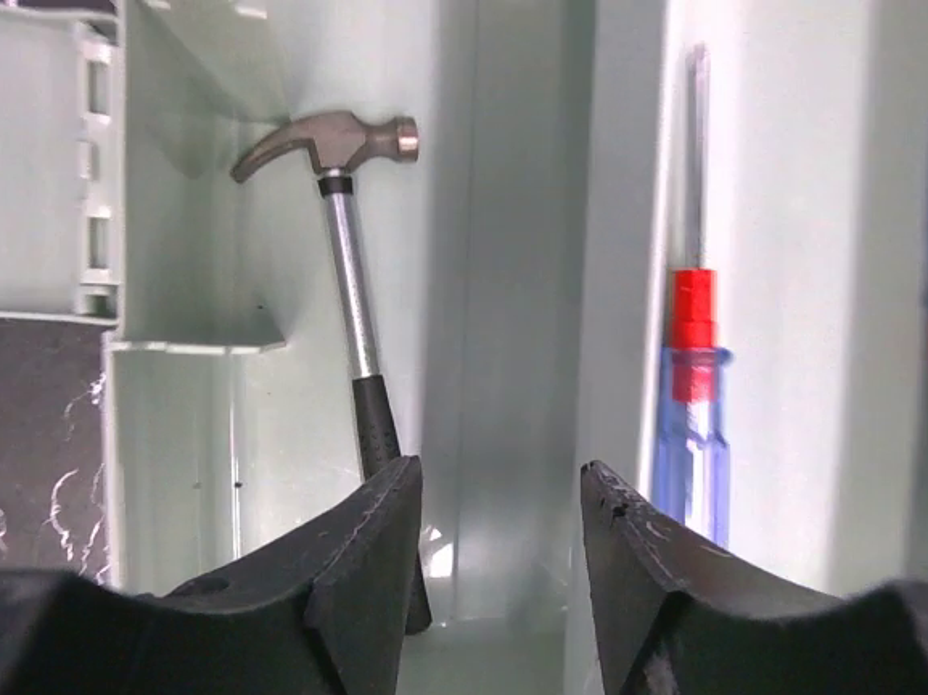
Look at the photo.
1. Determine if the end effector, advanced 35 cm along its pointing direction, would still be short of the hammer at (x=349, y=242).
No.
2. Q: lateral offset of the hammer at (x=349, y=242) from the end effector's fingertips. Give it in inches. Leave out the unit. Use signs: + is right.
-2.8
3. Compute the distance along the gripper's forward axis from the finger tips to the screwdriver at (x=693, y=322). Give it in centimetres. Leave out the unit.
5.9
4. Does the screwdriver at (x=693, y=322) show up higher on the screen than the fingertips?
Yes.
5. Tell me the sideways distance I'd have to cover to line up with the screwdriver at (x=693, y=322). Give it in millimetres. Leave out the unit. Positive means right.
+59
